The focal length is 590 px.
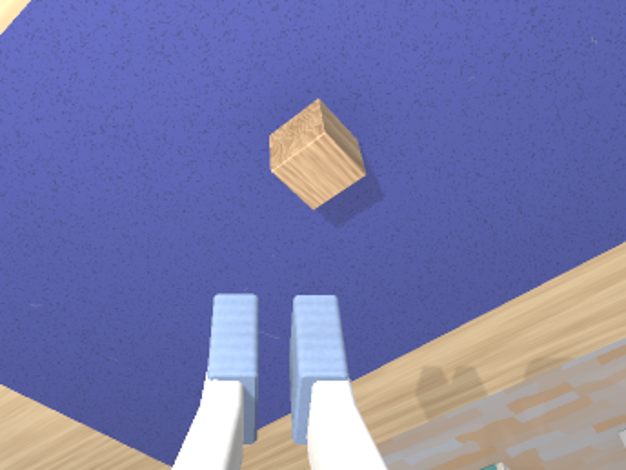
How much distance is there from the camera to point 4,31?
21.5cm

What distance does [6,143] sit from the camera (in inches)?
9.74

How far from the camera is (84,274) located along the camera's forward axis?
0.996ft

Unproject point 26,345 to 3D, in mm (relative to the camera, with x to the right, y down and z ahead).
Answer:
(-168, 64, 338)

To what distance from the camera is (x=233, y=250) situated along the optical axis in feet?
0.987

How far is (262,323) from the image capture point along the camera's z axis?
0.340 metres

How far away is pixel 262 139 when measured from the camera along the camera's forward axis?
0.845 ft

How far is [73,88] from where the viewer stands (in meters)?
0.233

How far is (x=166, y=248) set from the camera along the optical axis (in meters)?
0.296
